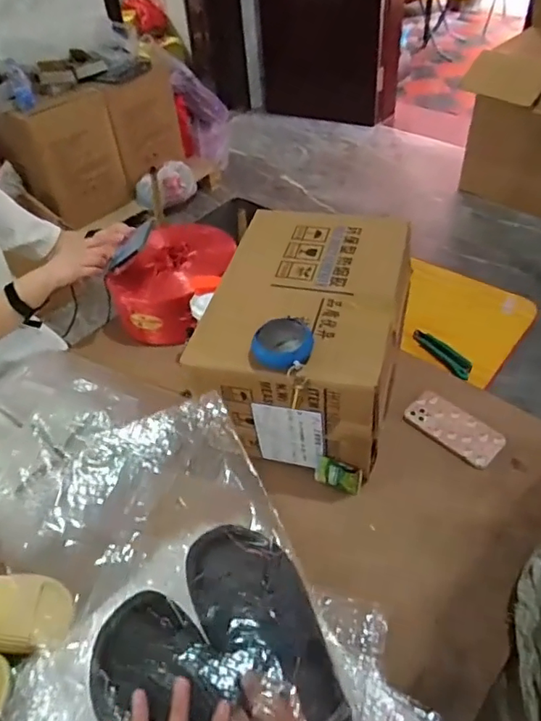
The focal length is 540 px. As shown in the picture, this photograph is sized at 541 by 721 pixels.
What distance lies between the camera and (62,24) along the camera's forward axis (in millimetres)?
2142

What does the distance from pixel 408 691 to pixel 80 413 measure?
2.134 feet

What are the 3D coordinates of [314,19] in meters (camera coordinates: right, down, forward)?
(0.203, -1.581, 2.484)

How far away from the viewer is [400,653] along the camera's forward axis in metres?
0.709

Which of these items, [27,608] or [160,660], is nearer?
[160,660]

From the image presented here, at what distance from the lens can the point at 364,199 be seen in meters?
2.281

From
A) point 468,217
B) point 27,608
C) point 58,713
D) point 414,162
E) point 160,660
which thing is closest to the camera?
point 160,660

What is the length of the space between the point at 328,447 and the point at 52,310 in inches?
62.71

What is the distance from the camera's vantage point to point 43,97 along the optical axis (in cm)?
201.5

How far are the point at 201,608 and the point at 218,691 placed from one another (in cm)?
8.6

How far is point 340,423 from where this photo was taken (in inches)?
30.07

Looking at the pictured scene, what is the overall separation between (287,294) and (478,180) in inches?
59.83

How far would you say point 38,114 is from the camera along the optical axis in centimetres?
202.4

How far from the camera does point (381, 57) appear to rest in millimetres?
2500

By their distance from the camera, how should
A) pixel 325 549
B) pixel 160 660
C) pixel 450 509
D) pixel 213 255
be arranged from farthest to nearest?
1. pixel 213 255
2. pixel 325 549
3. pixel 450 509
4. pixel 160 660

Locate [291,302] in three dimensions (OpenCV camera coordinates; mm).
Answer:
(32, -88, 805)

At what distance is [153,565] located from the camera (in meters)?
0.587

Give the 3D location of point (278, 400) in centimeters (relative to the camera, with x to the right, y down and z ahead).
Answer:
(1.2, 5.6, 75.4)

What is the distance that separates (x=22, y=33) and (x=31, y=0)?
12.2cm

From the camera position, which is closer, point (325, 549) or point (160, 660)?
point (160, 660)

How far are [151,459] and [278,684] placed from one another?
0.919 ft

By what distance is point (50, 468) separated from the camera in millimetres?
884

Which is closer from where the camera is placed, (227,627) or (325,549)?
(227,627)
